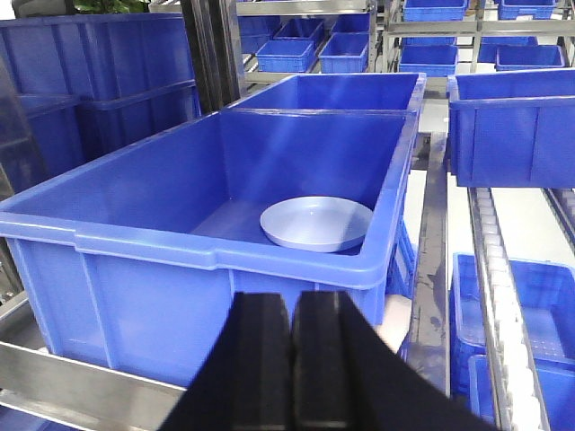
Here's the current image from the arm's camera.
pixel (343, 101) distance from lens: 114.6 centimetres.
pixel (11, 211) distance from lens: 39.6 centimetres.
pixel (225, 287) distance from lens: 33.7 centimetres.
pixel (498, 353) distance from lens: 45.6 centimetres.
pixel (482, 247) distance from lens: 65.3 centimetres.
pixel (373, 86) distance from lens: 111.4 centimetres.
